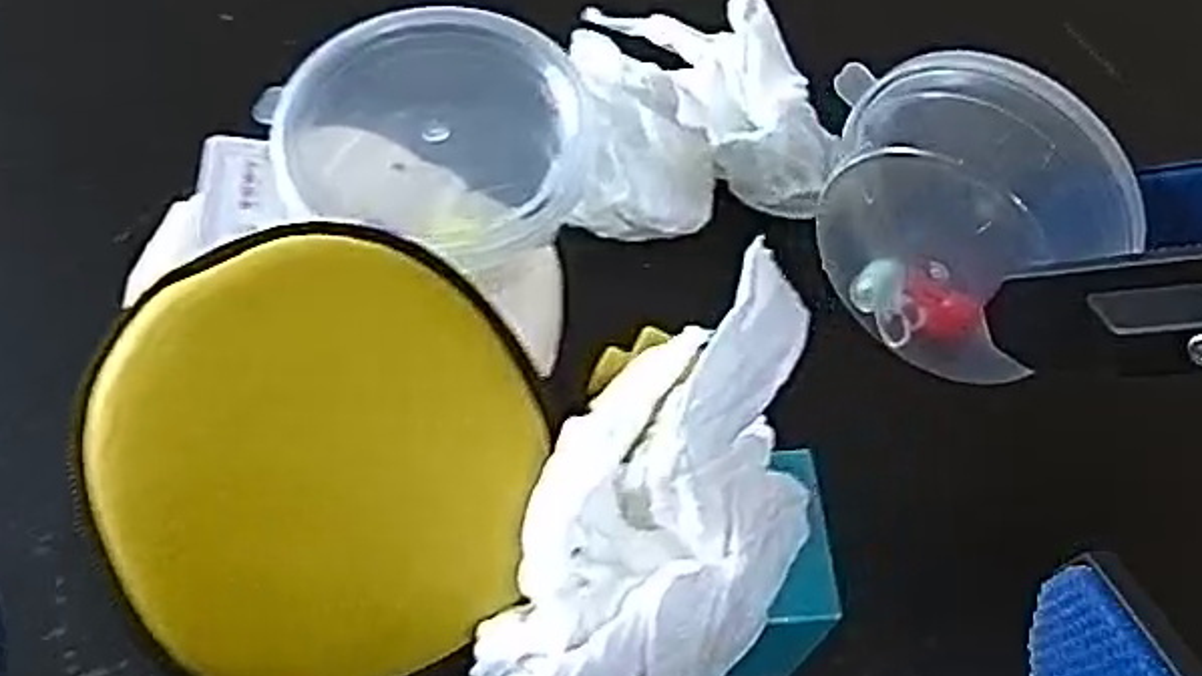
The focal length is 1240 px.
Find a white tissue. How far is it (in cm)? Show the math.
Pixel: (658, 544)
Edges: (556, 447), (793, 560)
Apparent span = √((793 − 556)² + (560 − 447)²) = 263 px
Actual span ≈ 3.8 cm
Depth = focal length × actual span / apparent span = 1240 × 3.8 / 263 = 17.9 cm
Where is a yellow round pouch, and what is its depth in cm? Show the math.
Pixel: (310, 417)
Edges: (211, 257), (424, 668)
Apparent span = √((424 − 211)² + (668 − 257)²) = 463 px
Actual span ≈ 6.9 cm
Depth = focal length × actual span / apparent span = 1240 × 6.9 / 463 = 18.5 cm
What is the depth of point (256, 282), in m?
0.185
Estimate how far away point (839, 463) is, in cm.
23.7
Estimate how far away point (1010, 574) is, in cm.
22.5
